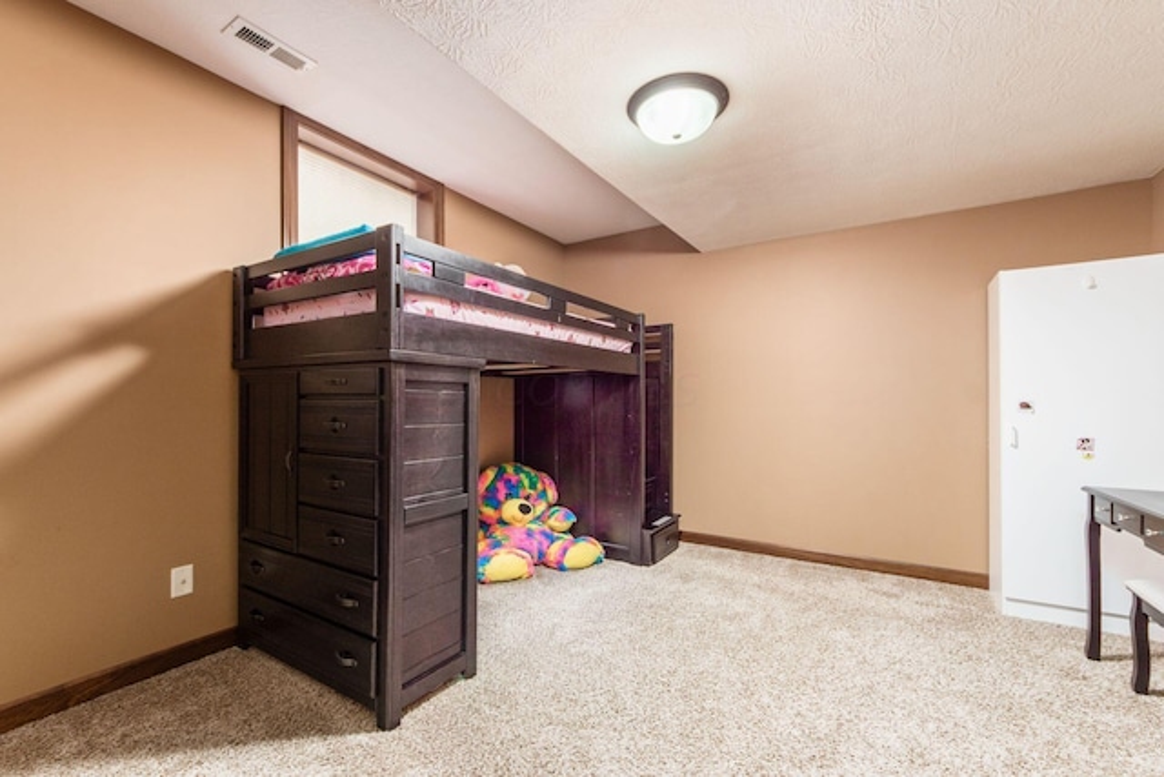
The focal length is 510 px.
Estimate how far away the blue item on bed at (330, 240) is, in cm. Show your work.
Edges: (274, 255), (373, 226)
Real span ≈ 39.2 cm
Apparent span = √((373 - 274)² + (255 - 226)²) = 103 px
Depth = focal length · real span / apparent span = 510 · 39.2 / 103 = 194.1 cm
